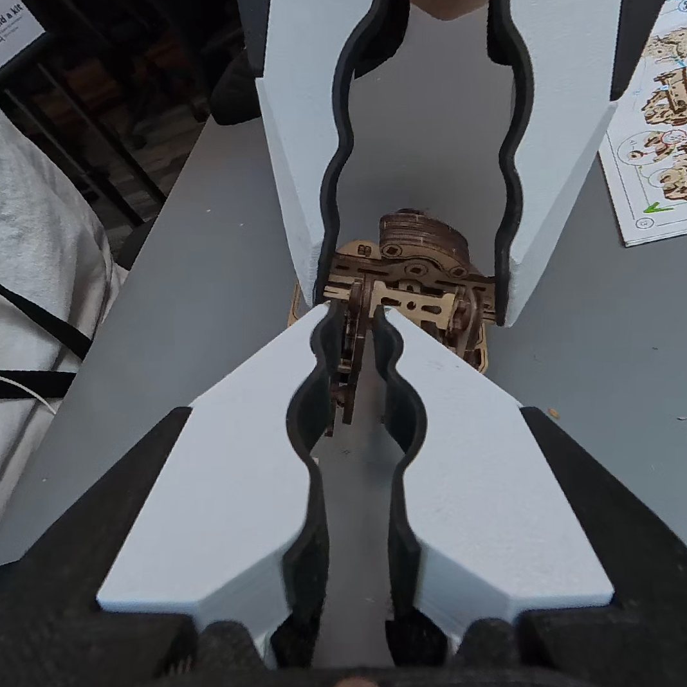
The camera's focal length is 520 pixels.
Prompt: At what distance from the camera does point [325, 296] appear?
Response: It's 158 mm away.

Prompt: i need the depth for point [105, 211]
Response: It's 2464 mm away.

Prompt: Depth reading at point [190, 543]?
Response: 71 mm from the camera.

Prompt: How far away from the viewer does point [511, 296] sit?
Response: It's about 145 mm away.

